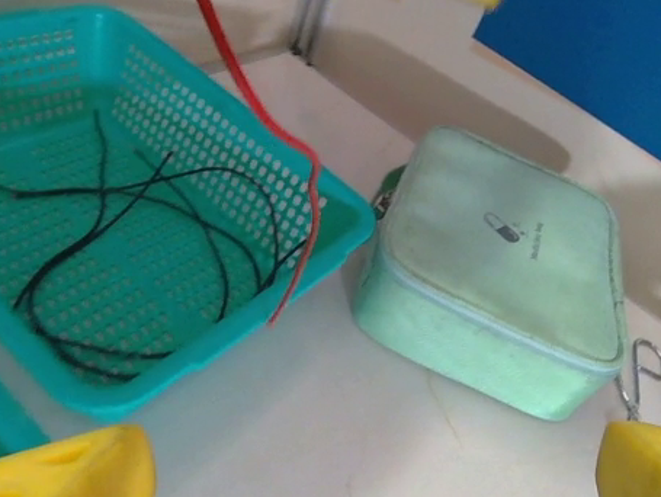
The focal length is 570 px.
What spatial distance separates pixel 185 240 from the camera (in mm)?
508

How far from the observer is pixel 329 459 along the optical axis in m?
0.41

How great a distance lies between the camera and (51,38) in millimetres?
512

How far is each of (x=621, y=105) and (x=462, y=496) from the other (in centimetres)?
47.4

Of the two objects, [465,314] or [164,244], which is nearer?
[465,314]

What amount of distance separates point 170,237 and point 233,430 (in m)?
0.18

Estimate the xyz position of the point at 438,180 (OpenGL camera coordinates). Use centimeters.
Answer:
(10.2, 6.4, -53.4)

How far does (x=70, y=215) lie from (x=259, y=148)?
167 millimetres

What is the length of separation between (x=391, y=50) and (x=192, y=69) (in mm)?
364

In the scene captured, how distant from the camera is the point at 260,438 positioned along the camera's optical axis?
0.41 meters

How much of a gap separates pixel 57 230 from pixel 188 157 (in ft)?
0.42

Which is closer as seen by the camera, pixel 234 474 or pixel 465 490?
pixel 234 474

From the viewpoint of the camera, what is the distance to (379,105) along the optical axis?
836 mm

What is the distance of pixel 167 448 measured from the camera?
0.39 metres

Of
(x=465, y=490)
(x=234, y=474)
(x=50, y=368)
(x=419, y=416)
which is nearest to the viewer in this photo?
(x=50, y=368)

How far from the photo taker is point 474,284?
0.45 meters

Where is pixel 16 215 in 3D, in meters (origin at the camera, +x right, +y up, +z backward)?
(-0.253, 0.027, -0.474)

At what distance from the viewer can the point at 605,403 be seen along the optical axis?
1.716ft

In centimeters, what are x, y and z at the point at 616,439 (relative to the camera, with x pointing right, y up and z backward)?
(4.5, -3.0, -8.6)

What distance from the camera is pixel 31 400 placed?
38.0cm

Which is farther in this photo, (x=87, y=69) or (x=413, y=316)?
(x=87, y=69)

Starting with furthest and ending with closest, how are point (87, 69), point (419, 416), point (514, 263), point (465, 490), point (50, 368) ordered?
point (87, 69)
point (514, 263)
point (419, 416)
point (465, 490)
point (50, 368)

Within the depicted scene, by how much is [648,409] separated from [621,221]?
0.25 m
